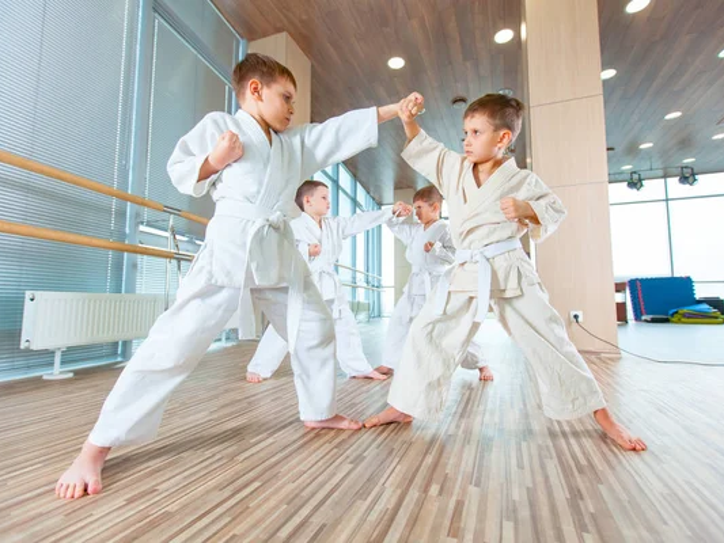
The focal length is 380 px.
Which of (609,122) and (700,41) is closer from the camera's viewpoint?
(700,41)

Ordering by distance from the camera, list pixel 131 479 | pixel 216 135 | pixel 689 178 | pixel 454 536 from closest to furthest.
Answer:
1. pixel 454 536
2. pixel 131 479
3. pixel 216 135
4. pixel 689 178

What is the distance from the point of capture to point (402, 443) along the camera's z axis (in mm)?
978

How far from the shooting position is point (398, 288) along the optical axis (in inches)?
364

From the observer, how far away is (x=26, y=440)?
1056mm

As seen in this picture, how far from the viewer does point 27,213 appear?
81.2 inches

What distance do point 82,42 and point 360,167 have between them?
228 inches

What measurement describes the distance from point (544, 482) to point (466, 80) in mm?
4867

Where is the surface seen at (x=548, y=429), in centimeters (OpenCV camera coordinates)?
(53, 45, 107)

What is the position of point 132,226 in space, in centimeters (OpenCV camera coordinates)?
(-156, -31, 266)

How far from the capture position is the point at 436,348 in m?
1.08

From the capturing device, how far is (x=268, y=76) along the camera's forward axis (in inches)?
42.0

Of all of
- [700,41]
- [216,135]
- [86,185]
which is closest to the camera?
[216,135]

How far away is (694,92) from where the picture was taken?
16.5 feet

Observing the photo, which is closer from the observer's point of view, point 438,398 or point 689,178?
point 438,398

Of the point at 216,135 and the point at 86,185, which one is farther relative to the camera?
the point at 86,185

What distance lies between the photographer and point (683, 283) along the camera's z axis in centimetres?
652

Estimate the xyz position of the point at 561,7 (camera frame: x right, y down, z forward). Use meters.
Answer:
(1.45, -1.92, 2.73)

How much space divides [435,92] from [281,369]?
4229mm

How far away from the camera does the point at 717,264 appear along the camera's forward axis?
26.7 feet

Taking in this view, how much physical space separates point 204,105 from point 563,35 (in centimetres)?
295

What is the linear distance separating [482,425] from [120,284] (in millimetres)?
2482

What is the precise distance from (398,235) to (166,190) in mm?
1897
